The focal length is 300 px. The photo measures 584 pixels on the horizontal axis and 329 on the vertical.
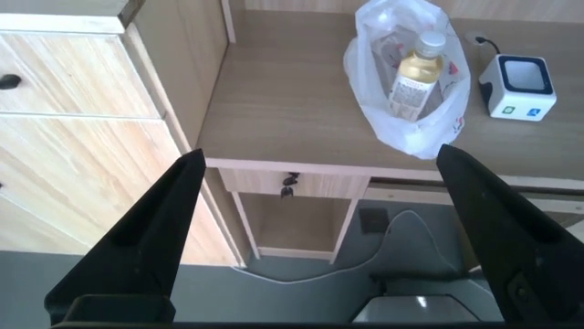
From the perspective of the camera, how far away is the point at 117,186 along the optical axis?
1.991 feet

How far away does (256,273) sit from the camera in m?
1.112

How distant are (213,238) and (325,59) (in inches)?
21.05

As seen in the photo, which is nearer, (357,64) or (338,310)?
(357,64)

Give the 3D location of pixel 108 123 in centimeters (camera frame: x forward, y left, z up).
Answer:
(44.1, 25.9, 7.1)

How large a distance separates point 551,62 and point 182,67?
0.780 metres

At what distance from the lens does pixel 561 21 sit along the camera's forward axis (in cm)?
73.8

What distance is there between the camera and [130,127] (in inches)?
17.56

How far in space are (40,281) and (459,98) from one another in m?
1.499

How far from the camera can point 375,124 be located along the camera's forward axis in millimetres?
476

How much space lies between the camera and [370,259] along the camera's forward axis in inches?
44.51

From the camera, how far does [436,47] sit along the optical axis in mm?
415

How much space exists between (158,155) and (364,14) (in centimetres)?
45.1

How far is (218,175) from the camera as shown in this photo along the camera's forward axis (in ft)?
2.175

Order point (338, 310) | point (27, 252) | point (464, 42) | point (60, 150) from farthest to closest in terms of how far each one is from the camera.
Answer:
point (27, 252)
point (338, 310)
point (464, 42)
point (60, 150)

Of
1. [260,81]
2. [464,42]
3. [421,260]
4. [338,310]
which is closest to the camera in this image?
[260,81]

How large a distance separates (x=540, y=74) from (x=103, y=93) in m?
0.724

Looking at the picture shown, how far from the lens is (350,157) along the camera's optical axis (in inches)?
20.64

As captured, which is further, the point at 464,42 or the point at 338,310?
the point at 338,310

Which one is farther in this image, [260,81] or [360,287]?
[360,287]

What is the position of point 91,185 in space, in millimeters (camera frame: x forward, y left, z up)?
(606, 388, -25)

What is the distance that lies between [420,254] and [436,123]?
862 millimetres

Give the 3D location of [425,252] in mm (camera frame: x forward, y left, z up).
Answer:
(1140, -522, -302)
